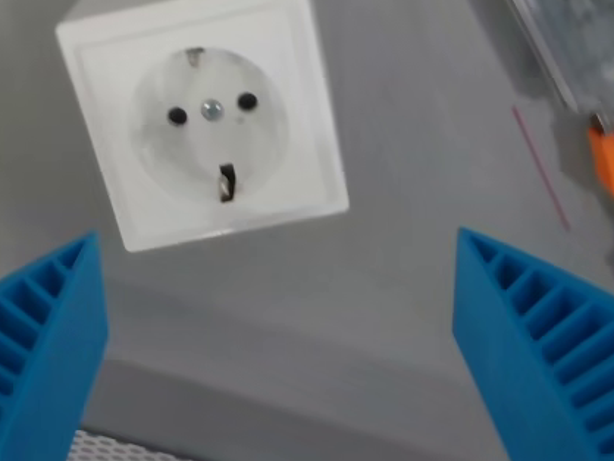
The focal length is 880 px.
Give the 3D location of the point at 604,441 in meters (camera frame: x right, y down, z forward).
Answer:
(0.034, 0.024, 0.103)

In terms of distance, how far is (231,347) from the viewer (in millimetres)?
301

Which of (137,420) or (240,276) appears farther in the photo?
(137,420)

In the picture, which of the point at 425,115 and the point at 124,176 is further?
the point at 425,115

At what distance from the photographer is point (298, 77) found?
0.709 ft

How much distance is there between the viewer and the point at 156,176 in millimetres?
226

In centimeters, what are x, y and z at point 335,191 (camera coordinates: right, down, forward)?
(0.7, -1.0, 22.9)

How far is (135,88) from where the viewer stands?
21.6 centimetres

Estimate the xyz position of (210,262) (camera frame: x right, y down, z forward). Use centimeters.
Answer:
(-3.1, 1.0, 28.8)

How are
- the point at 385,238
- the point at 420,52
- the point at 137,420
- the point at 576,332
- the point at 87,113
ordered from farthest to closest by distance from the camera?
the point at 137,420 → the point at 385,238 → the point at 420,52 → the point at 87,113 → the point at 576,332

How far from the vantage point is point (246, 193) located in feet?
0.75

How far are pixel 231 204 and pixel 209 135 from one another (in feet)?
0.07

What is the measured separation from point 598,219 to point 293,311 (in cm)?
10.2

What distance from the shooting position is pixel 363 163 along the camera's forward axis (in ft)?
0.91

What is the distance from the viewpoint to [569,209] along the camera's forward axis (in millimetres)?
284

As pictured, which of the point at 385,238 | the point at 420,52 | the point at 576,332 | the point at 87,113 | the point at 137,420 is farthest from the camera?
the point at 137,420

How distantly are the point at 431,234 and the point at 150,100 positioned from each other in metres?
0.11

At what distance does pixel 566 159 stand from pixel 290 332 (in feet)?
0.34

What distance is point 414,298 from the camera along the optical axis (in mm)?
295

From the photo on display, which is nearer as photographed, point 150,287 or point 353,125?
point 353,125

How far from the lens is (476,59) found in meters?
0.26

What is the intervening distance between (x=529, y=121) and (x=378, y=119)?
0.05m

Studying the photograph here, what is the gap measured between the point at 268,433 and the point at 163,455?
0.124ft
